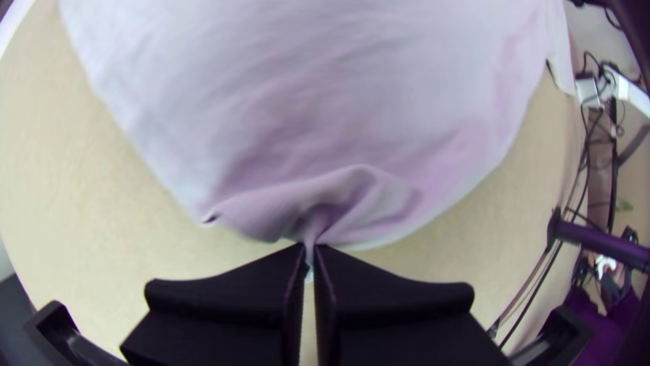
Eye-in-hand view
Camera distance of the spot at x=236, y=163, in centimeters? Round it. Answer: The camera is 12cm from the spot at x=236, y=163.
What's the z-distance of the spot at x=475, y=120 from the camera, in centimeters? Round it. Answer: Close to 13cm.
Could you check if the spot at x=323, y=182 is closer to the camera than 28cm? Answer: yes
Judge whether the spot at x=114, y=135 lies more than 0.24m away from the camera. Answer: no
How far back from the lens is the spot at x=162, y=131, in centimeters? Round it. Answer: Maybe 11cm.
